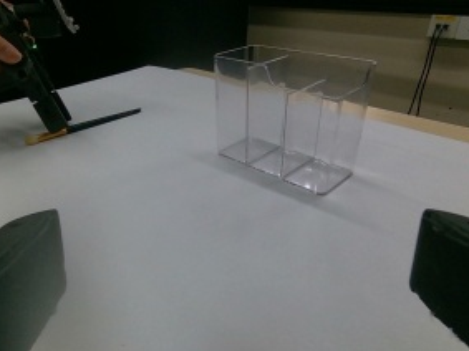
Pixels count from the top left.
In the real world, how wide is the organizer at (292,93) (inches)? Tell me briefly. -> The estimated width of the organizer at (292,93) is 5.2 inches.
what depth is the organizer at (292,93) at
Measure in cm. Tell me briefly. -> From the lens, the organizer at (292,93) is about 28.0 centimeters away.
